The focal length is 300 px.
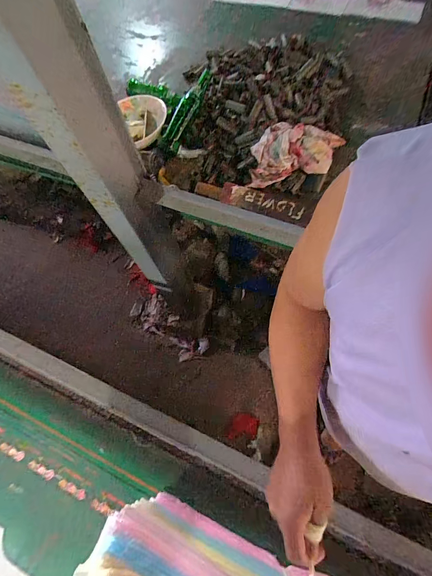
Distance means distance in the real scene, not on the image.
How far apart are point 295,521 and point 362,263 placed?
34.7 centimetres

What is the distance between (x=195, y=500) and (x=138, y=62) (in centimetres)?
129.3

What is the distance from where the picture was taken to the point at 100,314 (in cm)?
170.2

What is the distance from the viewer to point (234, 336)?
135.8 cm

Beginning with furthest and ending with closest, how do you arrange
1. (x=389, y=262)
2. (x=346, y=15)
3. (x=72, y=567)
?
(x=346, y=15) > (x=72, y=567) > (x=389, y=262)

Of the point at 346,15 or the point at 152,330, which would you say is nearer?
the point at 346,15

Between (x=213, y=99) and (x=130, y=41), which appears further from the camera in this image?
(x=130, y=41)

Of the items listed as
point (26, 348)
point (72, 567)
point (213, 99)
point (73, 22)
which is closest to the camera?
point (73, 22)

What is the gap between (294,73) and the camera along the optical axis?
0.80 meters

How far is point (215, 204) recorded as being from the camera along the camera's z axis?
758mm

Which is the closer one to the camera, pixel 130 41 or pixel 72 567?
pixel 72 567

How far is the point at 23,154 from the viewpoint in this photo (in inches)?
36.13

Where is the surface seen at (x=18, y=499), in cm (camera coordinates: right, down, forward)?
(-38.3, 41.0, 58.5)

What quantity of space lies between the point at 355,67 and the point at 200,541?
1.18 meters

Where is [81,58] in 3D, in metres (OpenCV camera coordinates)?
(-0.236, -0.402, 0.530)

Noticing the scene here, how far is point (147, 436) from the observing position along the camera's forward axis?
624 mm

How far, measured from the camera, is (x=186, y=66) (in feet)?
3.75

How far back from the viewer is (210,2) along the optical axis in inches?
42.91

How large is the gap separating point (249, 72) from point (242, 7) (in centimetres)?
56.8

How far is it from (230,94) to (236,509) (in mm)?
957

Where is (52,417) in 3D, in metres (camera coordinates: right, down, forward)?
(-0.348, 0.277, 0.644)

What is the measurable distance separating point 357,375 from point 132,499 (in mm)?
498

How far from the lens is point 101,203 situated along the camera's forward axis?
715 millimetres
